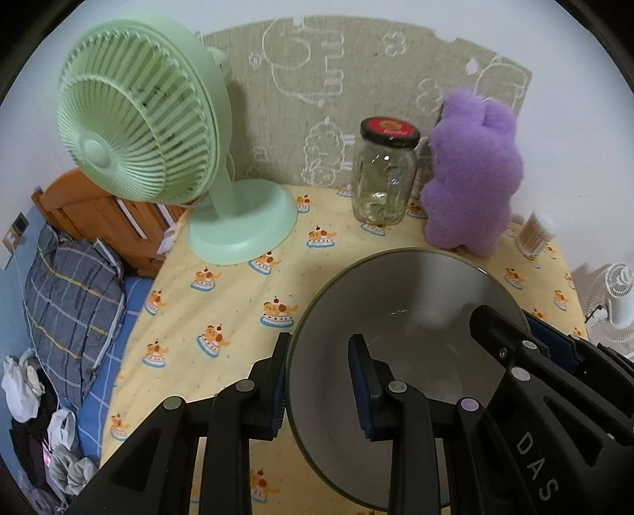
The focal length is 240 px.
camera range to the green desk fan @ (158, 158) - 13.1cm
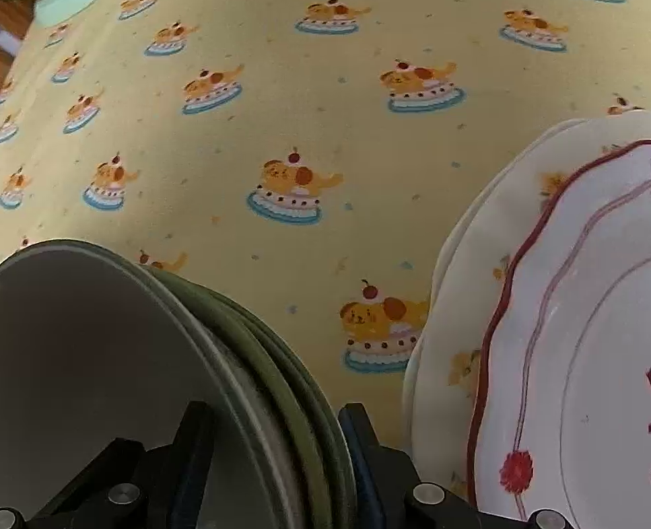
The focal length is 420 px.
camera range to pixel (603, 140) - 11.4cm
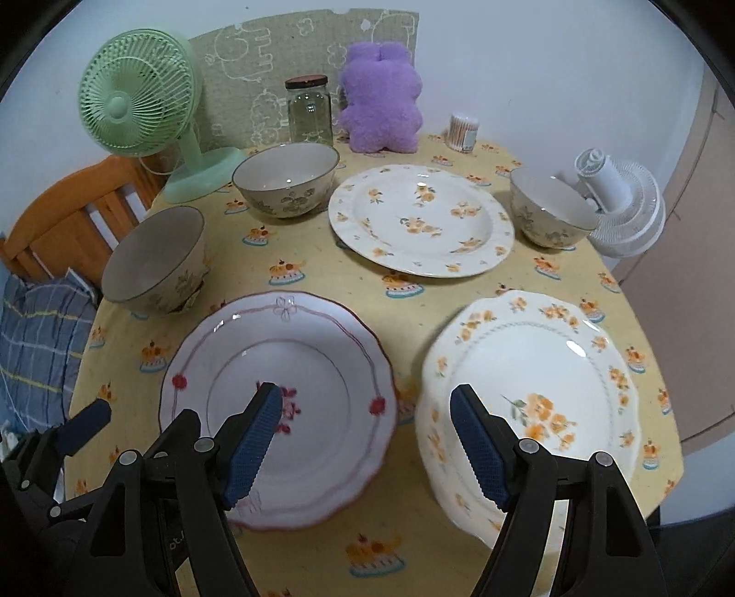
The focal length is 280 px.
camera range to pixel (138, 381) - 20.2cm
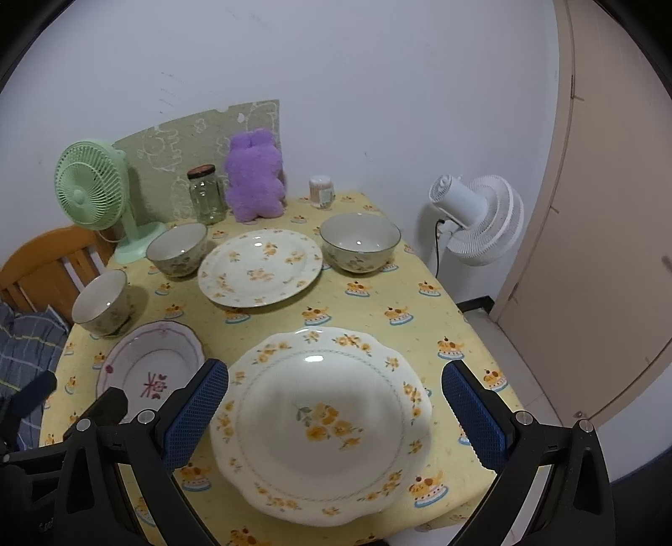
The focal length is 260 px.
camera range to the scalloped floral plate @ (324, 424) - 23.4cm
